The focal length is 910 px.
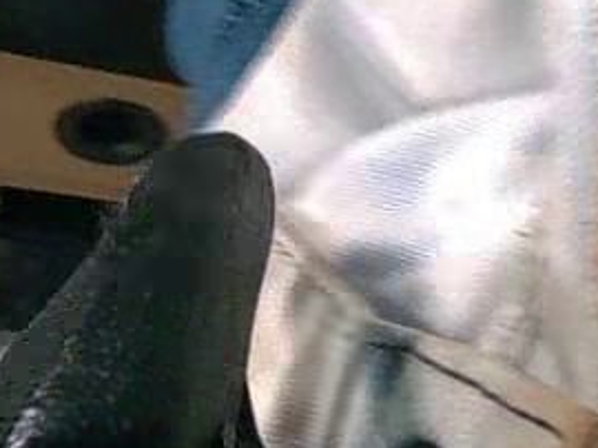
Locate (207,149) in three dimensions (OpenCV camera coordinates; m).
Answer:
(-0.009, -0.008, 0.093)

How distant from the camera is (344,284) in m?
0.130

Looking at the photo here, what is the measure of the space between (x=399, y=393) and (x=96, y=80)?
80.5cm

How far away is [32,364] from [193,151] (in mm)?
34

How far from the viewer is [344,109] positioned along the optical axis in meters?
0.148

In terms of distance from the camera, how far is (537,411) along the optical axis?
0.079 m

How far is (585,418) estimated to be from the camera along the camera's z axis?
2.88 inches

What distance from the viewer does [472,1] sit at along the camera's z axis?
0.388 ft

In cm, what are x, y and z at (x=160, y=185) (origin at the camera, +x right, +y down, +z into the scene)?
(-1.3, -0.4, 8.6)

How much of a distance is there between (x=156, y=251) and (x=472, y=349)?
0.041m

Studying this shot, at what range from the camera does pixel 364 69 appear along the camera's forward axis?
0.145 m

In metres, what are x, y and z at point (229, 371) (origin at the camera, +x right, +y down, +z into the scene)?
(-0.005, 0.011, 0.073)

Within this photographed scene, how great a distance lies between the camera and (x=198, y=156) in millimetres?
92

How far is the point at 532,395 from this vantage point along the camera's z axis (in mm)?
82

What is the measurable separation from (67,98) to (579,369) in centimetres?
86.0

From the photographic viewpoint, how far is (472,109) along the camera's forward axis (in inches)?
4.44

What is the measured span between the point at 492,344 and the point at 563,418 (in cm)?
2.0
